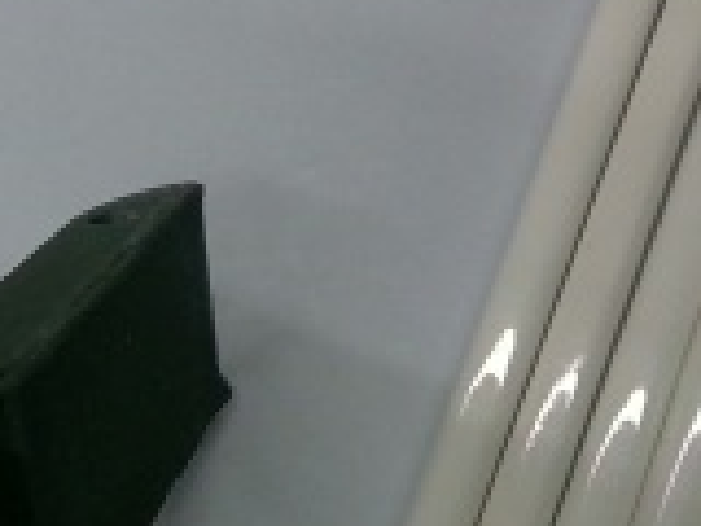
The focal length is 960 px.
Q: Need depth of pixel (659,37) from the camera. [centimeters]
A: Estimated at 10.8 cm.
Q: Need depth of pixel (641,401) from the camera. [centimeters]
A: Estimated at 9.4 cm.
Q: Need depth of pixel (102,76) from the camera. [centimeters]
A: Estimated at 12.5 cm.
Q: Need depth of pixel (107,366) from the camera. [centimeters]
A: Estimated at 7.4 cm.
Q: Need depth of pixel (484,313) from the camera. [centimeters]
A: Estimated at 10.2 cm.
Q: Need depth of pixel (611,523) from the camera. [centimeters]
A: Estimated at 9.1 cm.
